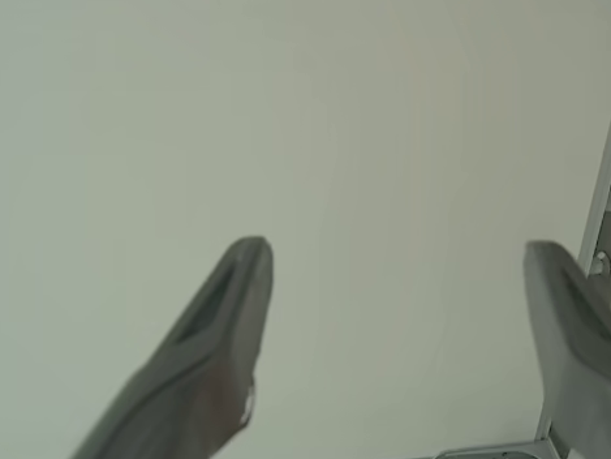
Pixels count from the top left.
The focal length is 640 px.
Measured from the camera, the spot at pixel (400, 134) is 27 inches away.
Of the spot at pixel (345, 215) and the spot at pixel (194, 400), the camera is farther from the spot at pixel (345, 215).
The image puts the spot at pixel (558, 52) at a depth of 26 inches.
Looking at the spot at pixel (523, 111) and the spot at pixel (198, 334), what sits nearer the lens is the spot at pixel (198, 334).
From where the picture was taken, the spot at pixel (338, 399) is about 35 inches away.
